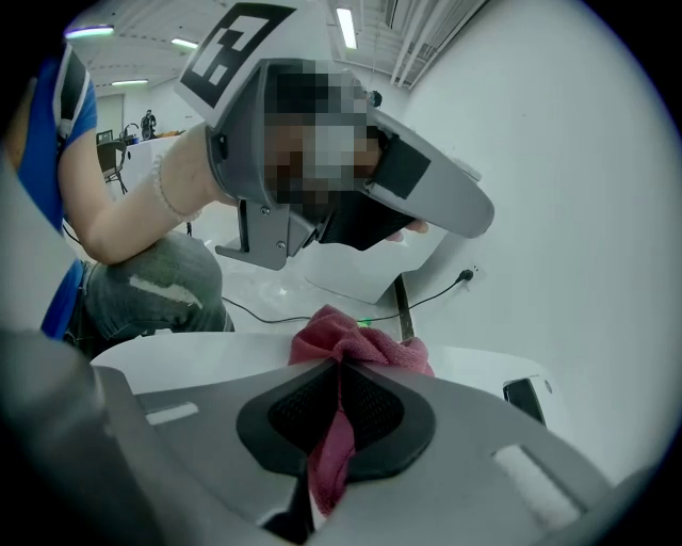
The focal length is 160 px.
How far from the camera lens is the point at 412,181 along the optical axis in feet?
0.239

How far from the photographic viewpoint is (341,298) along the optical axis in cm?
82.3

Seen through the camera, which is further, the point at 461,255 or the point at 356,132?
the point at 461,255

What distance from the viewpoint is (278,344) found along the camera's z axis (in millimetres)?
128

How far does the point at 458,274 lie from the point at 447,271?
7.0cm

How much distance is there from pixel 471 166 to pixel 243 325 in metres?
1.003

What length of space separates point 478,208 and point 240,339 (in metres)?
0.206

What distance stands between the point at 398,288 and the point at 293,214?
3.066ft

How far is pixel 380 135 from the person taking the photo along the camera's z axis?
0.204ft

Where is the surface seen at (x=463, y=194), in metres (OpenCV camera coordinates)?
(0.069, -0.047, 0.074)

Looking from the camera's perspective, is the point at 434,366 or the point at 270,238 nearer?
the point at 270,238

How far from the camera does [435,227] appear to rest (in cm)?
50.3

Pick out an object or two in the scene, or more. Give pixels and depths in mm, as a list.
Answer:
- cloth (357, 338): 96 mm

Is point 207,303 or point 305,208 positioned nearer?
point 305,208

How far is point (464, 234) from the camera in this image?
3.58 inches

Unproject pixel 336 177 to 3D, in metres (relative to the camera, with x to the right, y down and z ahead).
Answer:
(-0.003, -0.052, 0.077)

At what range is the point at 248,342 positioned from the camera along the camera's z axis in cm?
12.3

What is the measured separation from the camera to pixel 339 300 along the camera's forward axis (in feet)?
2.661
